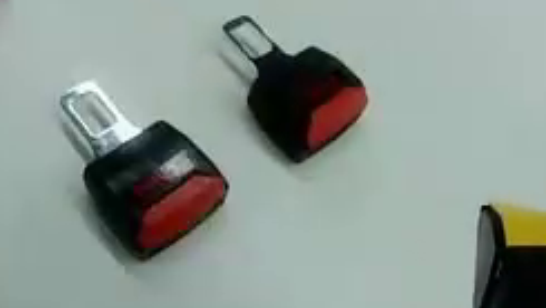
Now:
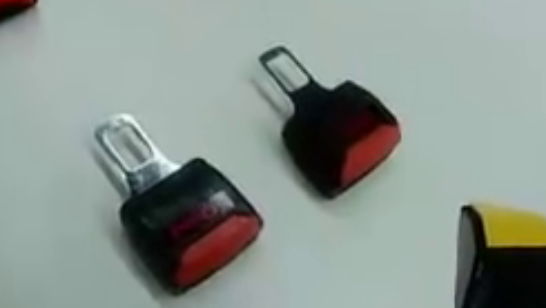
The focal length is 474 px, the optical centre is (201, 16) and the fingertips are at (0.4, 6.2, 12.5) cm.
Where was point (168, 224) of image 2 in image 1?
[132, 186]
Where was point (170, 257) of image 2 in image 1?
[134, 219]
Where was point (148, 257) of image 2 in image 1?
[114, 223]
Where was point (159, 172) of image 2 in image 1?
[122, 136]
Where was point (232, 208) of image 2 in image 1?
[196, 169]
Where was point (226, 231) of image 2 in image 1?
[190, 192]
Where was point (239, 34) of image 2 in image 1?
[203, 6]
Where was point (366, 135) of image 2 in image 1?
[331, 97]
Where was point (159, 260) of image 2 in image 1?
[124, 224]
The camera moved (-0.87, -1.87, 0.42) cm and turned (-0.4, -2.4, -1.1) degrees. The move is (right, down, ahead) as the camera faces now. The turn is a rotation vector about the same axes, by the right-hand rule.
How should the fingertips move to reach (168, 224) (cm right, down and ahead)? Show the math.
Match in image 1: (132, 186)
Lens distortion: too large to triangulate
Depth ≈ 18.5 cm
Right of the camera ≈ -1.4 cm
Down from the camera ≈ 8.7 cm
From the fingertips = (right, down, depth) - fingertips = (-1.4, 8.7, 18.5) - (0.4, 6.2, 12.5) = (-1.8, 2.5, 6.0) cm
Between the fingers? no
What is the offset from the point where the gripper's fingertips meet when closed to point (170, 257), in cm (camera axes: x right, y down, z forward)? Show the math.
Match in image 1: (134, 219)
Lens distortion: too large to triangulate
Depth ≈ 17.7 cm
Right of the camera ≈ -1.3 cm
Down from the camera ≈ 9.9 cm
From the fingertips = (right, down, depth) - fingertips = (-1.3, 9.9, 17.7) - (0.4, 6.2, 12.5) = (-1.7, 3.7, 5.2) cm
Between the fingers? no
